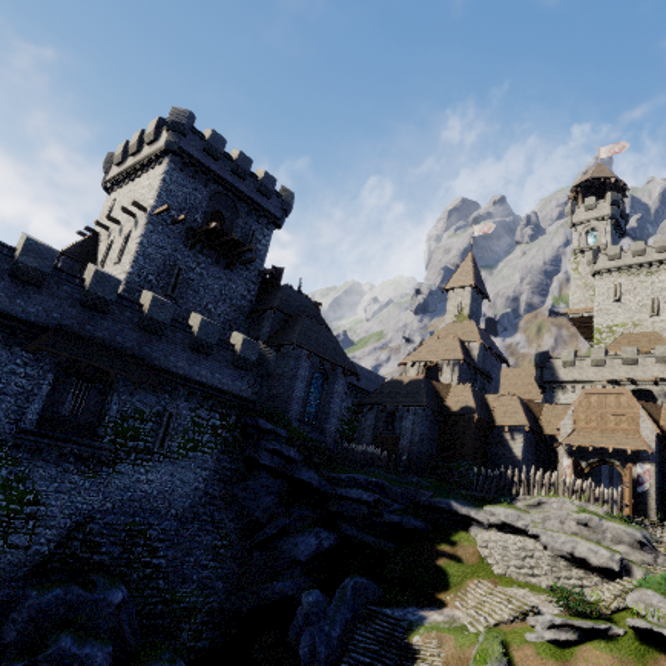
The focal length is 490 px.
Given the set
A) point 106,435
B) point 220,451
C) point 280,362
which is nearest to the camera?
point 106,435

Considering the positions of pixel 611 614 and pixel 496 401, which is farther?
pixel 496 401

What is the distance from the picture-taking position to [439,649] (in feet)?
71.9

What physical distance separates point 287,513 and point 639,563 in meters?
19.6

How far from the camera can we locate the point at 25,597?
774 inches

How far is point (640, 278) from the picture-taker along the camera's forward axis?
2238 inches

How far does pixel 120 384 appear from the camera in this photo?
25.0 meters

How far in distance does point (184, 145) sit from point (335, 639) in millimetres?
31720

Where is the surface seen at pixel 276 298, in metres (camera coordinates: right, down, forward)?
(-4.24, -2.61, 37.68)

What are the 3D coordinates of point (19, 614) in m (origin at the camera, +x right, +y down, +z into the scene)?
(-12.18, 10.96, 19.39)

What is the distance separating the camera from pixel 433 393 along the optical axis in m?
42.0

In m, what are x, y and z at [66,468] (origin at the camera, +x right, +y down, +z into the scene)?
(-12.18, 6.24, 22.88)

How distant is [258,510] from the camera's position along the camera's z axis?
28.9 meters

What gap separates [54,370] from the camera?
22.8m

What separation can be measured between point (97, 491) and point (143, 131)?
26978 mm

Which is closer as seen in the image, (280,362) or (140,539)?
(140,539)

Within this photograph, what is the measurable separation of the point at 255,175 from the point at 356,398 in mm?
28248

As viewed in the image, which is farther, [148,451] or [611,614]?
[148,451]

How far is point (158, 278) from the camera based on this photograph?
108ft

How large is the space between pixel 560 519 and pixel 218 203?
103ft

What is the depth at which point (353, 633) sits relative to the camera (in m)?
23.8

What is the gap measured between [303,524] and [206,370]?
1099cm

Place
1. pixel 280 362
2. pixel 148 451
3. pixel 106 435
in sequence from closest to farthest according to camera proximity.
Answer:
pixel 106 435, pixel 148 451, pixel 280 362
